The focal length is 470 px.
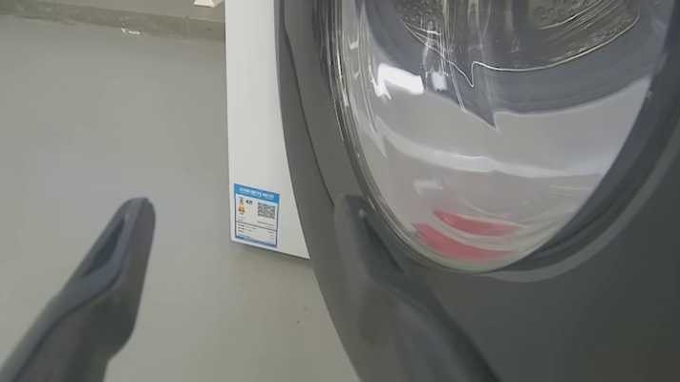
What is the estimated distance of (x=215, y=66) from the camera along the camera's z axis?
113.0cm

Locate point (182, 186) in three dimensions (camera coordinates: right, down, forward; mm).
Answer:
(-275, -4, 797)

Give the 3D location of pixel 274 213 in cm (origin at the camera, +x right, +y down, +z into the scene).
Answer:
(-8.9, 3.2, 64.8)

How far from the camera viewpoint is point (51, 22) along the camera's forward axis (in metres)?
1.230

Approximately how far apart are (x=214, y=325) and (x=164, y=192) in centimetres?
27.8

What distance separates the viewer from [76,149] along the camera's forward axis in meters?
0.837

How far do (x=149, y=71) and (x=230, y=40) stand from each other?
0.707m

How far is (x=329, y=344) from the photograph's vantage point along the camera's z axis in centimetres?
61.5

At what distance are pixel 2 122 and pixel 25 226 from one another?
35.8cm

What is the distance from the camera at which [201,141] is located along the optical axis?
2.923 ft

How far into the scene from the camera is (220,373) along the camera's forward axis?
0.564m

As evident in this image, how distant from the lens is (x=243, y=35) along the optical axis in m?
0.489

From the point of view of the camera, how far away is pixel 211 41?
48.05 inches

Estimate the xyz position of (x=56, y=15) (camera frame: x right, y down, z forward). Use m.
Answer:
(-0.834, -0.518, 1.205)

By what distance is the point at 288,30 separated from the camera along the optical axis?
1.445 feet
